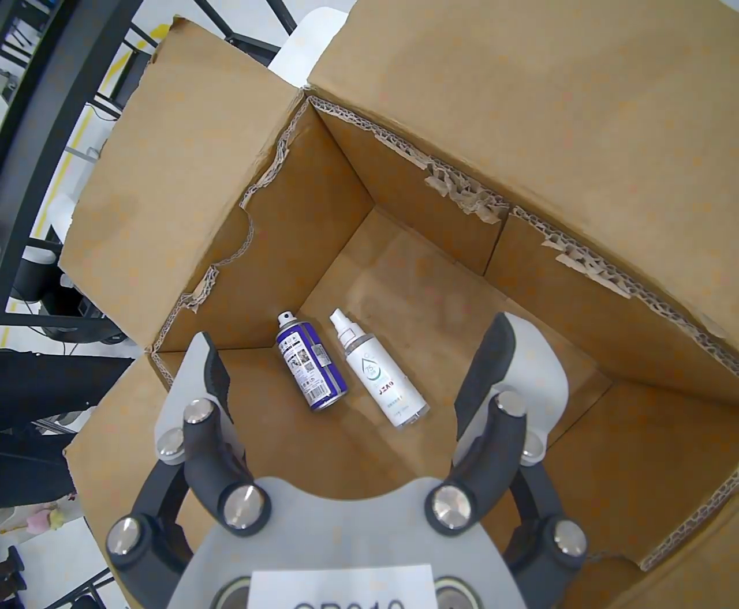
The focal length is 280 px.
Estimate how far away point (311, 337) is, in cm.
30.5
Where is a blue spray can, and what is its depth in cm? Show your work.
Location: (313, 369)
Opposite edges: (282, 312), (332, 403)
Apparent span = sqrt((332 - 282)**2 + (403 - 312)**2) = 104 px
Real span ~ 11.6 cm
Depth = focal length * real span / apparent span = 280 * 11.6 / 104 = 31.2 cm
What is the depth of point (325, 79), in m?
0.172
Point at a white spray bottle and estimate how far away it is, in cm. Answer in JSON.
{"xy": [377, 376], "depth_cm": 26.4}
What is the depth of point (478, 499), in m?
0.060
